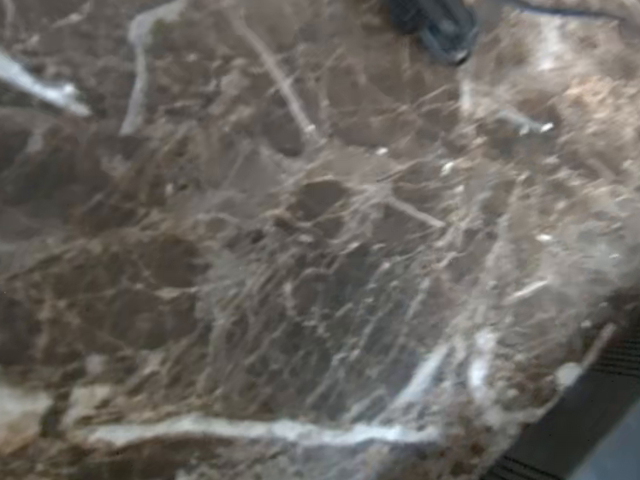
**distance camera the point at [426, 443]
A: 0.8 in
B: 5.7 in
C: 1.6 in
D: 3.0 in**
B

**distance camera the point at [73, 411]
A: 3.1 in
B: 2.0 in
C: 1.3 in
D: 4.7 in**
D

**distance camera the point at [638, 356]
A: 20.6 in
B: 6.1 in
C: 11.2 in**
B

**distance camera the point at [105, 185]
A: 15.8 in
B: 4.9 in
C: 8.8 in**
B

